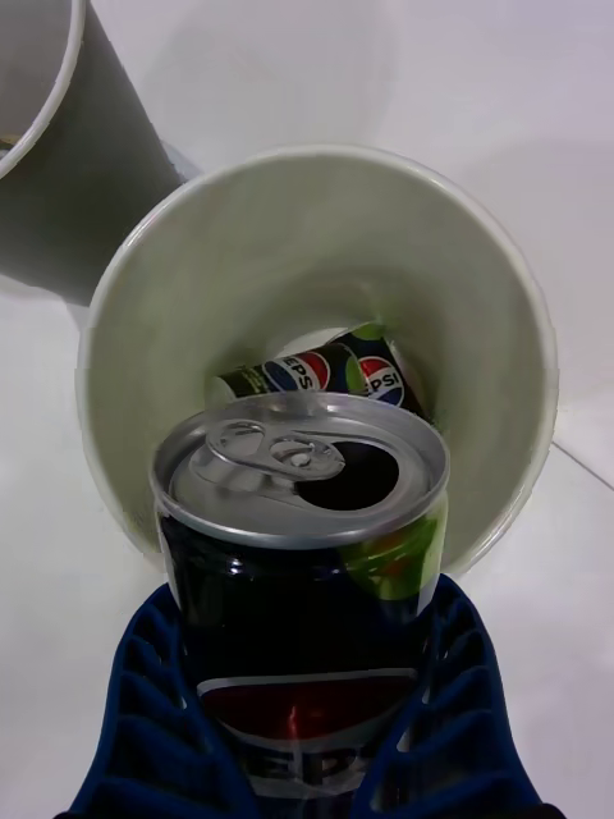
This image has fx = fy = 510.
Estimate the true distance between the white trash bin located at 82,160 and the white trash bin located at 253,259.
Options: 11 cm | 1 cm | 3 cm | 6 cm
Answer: 11 cm
